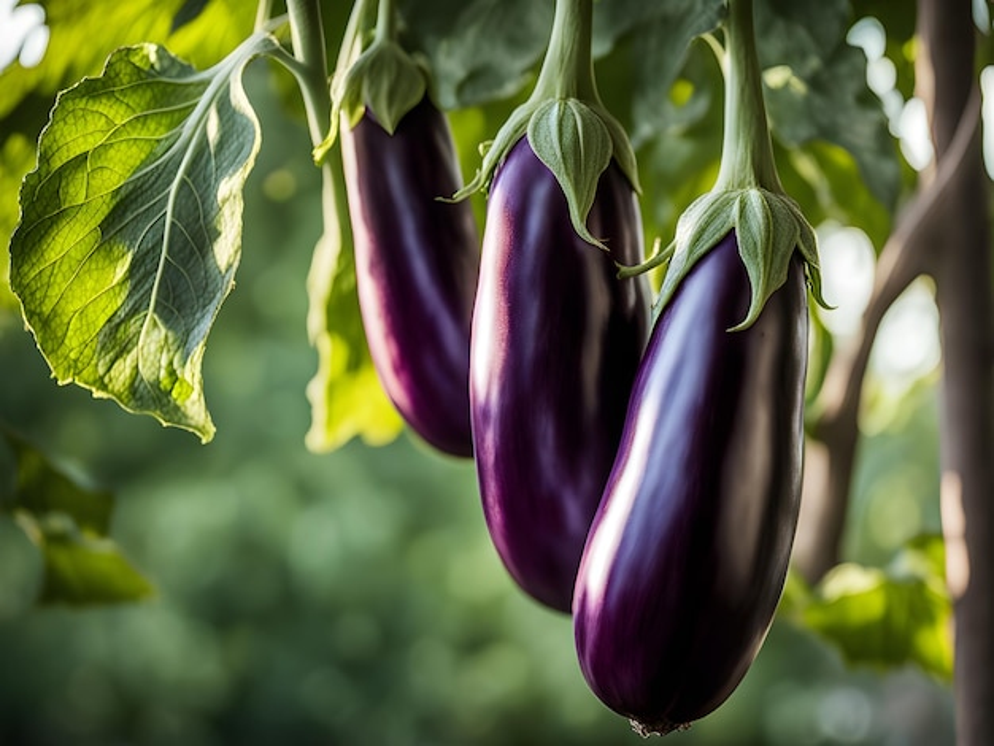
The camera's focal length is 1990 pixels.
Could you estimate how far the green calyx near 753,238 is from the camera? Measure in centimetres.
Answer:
74.1
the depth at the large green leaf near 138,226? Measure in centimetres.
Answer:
82.8
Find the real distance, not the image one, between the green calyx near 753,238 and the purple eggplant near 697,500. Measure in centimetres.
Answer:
10.4
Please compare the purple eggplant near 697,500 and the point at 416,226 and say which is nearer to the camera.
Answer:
purple eggplant near 697,500
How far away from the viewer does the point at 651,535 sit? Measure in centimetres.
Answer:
70.9
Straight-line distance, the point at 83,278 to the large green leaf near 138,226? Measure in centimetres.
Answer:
3.3
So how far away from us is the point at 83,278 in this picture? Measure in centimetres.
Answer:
81.4
